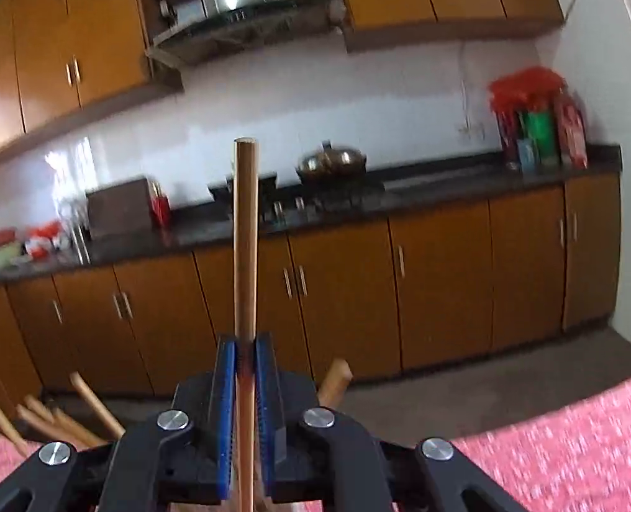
Quick one: pixel (503, 434) or pixel (385, 139), which is farther out from the camera? Answer in a sentence. Between pixel (503, 434) and pixel (385, 139), the one that lies farther from the camera is pixel (385, 139).
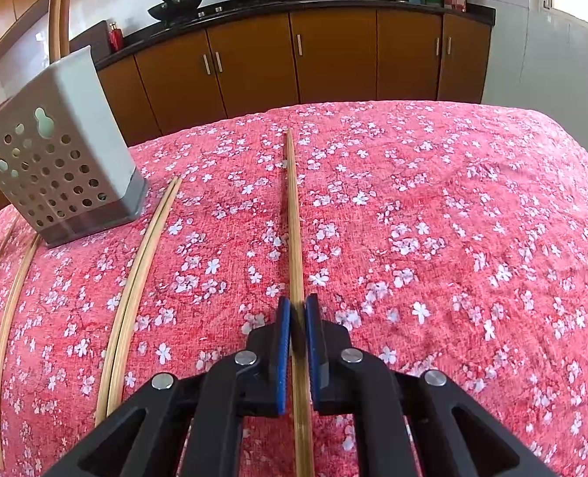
Quick one: pixel (77, 292) or pixel (383, 318), which is farther out from the camera? Answer in a sentence. Between pixel (77, 292) and pixel (383, 318), the one that lies farther from the camera is pixel (77, 292).
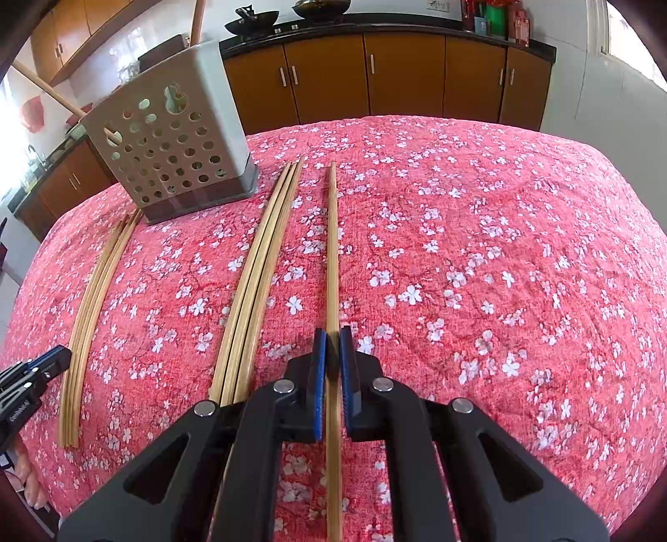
Quick one: pixel (287, 270) or pixel (314, 145), which is farther out from the camera? Answer in a sentence. Between pixel (287, 270) and pixel (314, 145), the one that lies farther from the camera is pixel (314, 145).
